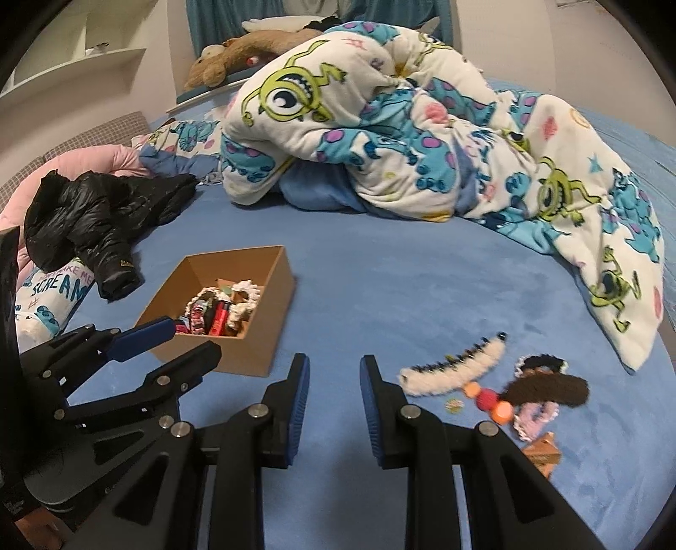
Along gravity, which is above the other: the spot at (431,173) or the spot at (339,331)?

spot at (431,173)

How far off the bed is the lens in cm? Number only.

26.8

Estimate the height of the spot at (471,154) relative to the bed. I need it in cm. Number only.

15.5

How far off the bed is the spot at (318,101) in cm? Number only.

27.7

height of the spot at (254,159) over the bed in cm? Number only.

16.2

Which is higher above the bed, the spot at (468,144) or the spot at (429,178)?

spot at (468,144)

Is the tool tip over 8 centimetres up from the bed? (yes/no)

yes

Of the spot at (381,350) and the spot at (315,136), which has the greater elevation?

spot at (315,136)

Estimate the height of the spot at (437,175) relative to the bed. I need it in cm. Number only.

10.7

